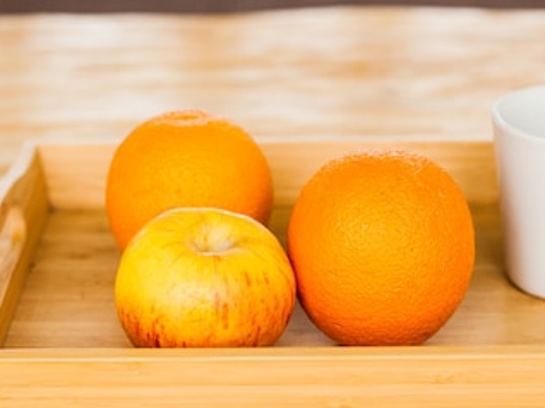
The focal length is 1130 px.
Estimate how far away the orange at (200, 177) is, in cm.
69.8
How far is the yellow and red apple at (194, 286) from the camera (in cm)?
59.6
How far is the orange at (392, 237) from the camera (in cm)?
61.9
